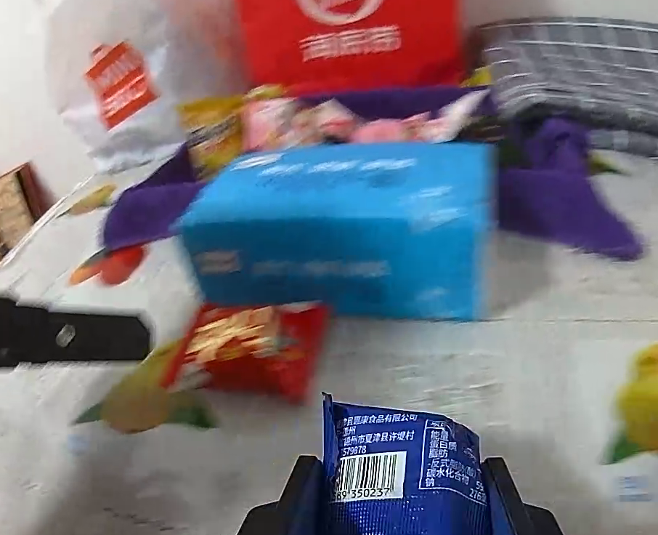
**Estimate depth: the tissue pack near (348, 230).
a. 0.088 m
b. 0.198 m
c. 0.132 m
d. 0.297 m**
b

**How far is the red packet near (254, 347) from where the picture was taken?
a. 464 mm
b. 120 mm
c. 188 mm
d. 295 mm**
c

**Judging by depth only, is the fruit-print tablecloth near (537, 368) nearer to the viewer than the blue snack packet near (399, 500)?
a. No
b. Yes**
a

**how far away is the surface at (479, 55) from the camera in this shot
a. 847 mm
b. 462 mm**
b

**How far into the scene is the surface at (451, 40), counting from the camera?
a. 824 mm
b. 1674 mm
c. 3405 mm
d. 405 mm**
d

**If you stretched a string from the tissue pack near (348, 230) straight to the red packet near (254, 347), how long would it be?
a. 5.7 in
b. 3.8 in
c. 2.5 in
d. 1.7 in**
c

